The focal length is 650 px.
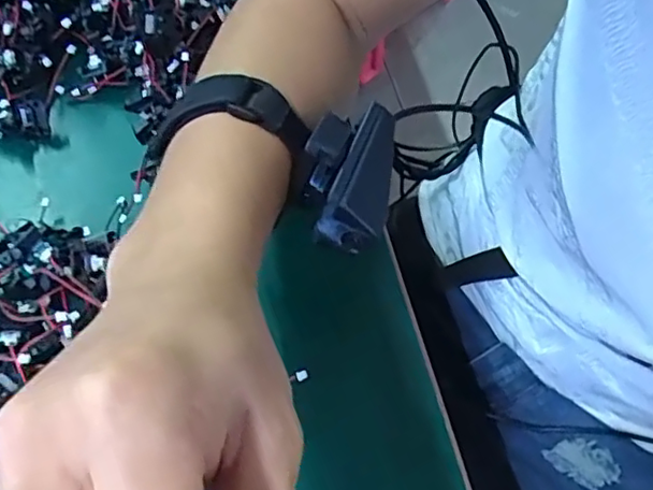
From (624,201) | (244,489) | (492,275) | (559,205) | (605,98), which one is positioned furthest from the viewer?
(492,275)

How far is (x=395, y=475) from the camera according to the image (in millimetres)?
324

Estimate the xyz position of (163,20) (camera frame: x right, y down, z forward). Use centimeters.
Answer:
(-9.4, -13.0, 37.9)

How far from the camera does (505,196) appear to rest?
44.7 cm

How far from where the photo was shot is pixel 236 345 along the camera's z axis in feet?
0.540

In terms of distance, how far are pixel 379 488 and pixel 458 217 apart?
23.4cm

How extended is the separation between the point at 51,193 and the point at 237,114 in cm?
17.4

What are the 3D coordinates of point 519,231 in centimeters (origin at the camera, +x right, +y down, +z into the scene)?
(13.0, -0.9, 42.8)

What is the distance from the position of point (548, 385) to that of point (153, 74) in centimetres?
33.4

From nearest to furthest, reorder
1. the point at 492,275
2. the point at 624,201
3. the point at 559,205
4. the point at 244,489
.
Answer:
1. the point at 244,489
2. the point at 624,201
3. the point at 559,205
4. the point at 492,275

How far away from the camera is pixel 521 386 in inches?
17.51

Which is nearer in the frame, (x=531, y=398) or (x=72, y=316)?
(x=72, y=316)

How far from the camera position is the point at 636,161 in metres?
0.312

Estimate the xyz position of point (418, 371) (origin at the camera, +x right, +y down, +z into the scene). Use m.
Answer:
(0.048, 0.066, 0.336)

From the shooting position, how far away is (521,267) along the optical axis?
423 millimetres

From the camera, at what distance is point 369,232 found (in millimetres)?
263

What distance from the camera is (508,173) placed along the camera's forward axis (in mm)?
448

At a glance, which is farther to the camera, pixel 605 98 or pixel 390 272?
pixel 390 272

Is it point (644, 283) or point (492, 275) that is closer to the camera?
point (644, 283)

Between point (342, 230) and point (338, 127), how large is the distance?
4.9cm

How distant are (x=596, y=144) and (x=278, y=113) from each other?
6.24 inches

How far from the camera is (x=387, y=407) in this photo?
13.07 inches

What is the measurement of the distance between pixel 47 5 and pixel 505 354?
1.217ft
